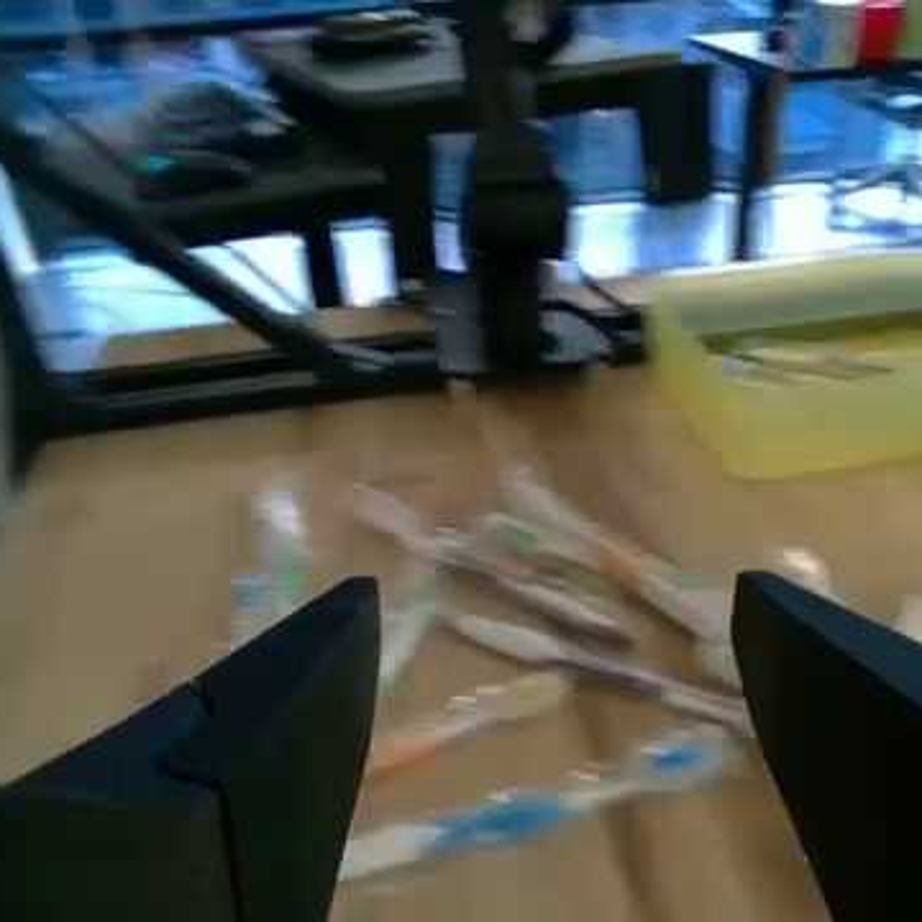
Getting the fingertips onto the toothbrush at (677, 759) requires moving 6.4 cm to the right, 18.1 cm down and 18.1 cm forward.
